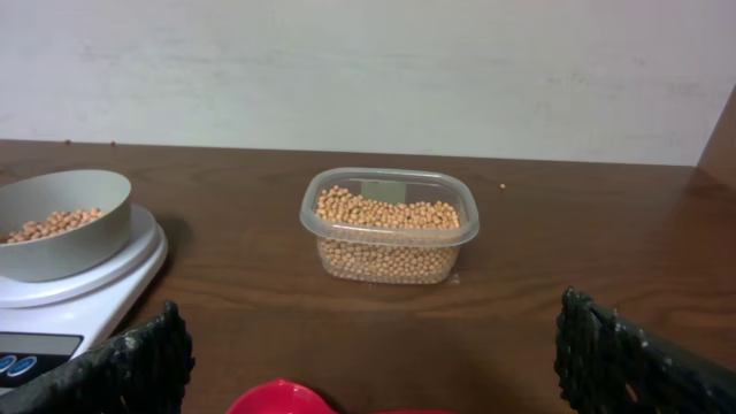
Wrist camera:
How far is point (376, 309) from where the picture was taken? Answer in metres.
0.326 metres
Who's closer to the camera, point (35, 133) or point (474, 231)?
point (474, 231)
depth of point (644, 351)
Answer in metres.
0.064 metres
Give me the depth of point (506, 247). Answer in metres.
0.406 metres
